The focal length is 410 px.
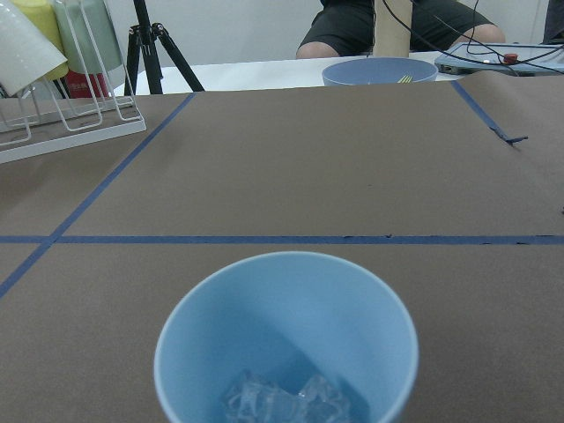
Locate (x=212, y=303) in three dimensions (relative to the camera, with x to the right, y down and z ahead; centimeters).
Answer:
(-2.5, 3.2, 14.5)

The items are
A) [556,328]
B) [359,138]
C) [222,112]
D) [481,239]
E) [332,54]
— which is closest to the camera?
[556,328]

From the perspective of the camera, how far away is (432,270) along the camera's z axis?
0.874 feet

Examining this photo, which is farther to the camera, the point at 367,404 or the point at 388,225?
the point at 388,225

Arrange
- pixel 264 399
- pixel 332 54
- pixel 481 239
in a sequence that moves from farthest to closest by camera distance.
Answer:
pixel 332 54, pixel 481 239, pixel 264 399

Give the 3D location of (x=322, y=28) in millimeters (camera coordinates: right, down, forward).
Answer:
(128, -597, 1320)

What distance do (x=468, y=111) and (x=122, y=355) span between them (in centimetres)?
46.2

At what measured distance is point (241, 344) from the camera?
15.9 centimetres

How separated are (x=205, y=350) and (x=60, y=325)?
15.3 centimetres

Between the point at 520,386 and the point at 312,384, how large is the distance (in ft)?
0.357

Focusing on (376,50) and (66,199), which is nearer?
(66,199)

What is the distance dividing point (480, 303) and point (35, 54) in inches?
18.96

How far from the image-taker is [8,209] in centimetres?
38.0

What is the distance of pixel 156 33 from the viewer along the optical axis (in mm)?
770

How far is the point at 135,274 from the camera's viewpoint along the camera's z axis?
11.28 inches

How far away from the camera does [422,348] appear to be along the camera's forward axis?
0.216 metres

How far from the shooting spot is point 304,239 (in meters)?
0.305

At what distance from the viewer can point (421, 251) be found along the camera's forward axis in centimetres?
28.3

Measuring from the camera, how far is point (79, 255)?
311 mm

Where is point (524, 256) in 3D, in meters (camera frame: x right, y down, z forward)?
(0.160, 0.028, 0.270)

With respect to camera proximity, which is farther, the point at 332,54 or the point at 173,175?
the point at 332,54

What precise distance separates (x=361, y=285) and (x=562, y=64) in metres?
1.007

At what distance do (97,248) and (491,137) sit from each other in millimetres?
394
